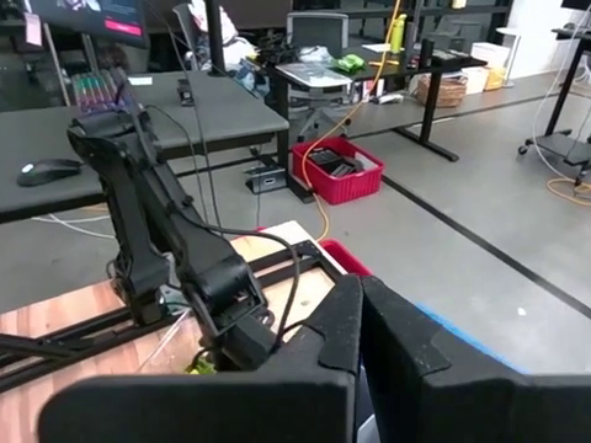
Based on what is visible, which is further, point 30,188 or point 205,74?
point 205,74

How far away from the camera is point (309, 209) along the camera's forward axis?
2523 mm

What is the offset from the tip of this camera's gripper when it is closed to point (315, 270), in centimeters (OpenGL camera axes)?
(2.9, -9.0, -78.3)

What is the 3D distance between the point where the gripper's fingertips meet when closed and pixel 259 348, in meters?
0.371

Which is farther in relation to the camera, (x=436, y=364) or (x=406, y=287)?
(x=406, y=287)

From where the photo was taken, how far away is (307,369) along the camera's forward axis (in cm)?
5.9

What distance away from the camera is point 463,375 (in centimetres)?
5.5

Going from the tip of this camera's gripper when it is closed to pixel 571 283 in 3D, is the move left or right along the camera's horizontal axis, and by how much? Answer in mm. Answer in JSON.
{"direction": "right", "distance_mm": 1419}

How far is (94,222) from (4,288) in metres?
0.573

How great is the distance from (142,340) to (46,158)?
57.1 centimetres

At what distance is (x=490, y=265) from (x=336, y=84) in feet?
4.260

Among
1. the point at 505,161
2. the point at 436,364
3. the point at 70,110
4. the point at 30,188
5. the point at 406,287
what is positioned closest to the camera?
the point at 436,364

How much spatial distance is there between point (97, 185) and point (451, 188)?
239.7 cm

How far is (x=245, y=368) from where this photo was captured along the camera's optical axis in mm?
465

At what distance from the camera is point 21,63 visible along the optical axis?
3428mm

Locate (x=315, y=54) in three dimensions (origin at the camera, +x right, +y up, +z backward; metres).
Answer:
(0.137, 1.086, -2.584)

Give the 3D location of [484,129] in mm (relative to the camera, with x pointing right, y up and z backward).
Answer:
(1787, 866, -3629)

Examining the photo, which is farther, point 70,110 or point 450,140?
point 450,140

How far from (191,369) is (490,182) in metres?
2.725

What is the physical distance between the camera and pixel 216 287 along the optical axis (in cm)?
45.1

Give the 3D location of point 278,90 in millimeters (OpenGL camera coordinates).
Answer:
(-100, 834, -2546)

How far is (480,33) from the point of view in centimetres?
481.1

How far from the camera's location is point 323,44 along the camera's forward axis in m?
2.900

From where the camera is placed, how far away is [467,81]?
4.321 m

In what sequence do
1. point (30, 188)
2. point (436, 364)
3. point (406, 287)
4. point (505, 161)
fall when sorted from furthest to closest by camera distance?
point (505, 161) → point (406, 287) → point (30, 188) → point (436, 364)

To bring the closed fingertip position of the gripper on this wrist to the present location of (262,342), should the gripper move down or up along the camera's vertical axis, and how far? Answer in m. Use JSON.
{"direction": "down", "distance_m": 0.119}

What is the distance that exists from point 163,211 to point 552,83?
5829 mm
